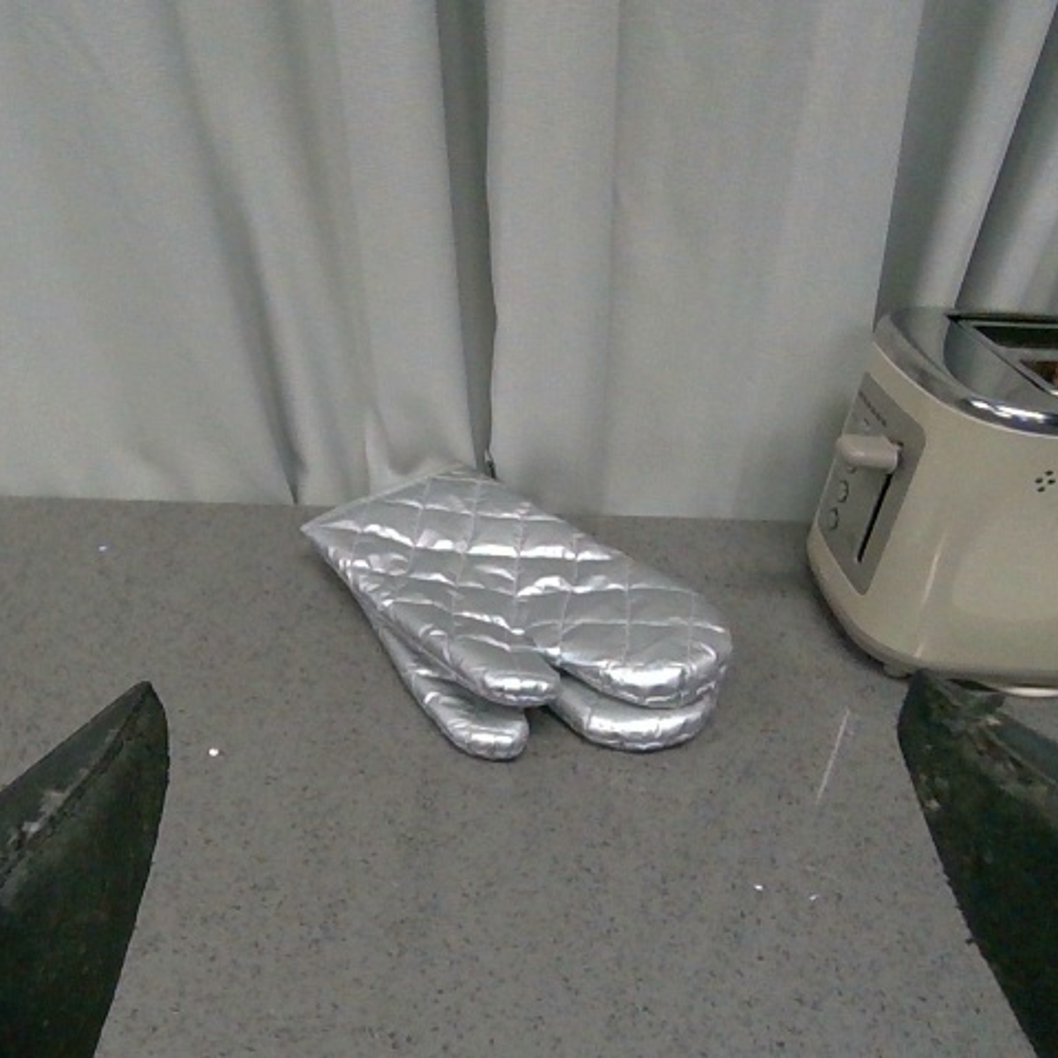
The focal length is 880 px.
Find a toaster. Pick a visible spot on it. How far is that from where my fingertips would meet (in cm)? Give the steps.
Where the fingertips would meet: pixel (529, 701), depth ≈ 10.2 cm
Toaster: pixel (977, 538), depth ≈ 46.9 cm
Ahead = object depth - fingertip depth = 46.9 - 10.2 = 36.7 cm
Right of the fingertips ≈ 27.9 cm
Down from the fingertips ≈ -2.0 cm
Total distance = √(ahead² + right² + down²) = √(36.7² + 27.9² + (-2.0)²) = 46.1 cm
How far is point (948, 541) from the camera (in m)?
0.477
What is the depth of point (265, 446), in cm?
66.6
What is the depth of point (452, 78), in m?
0.532
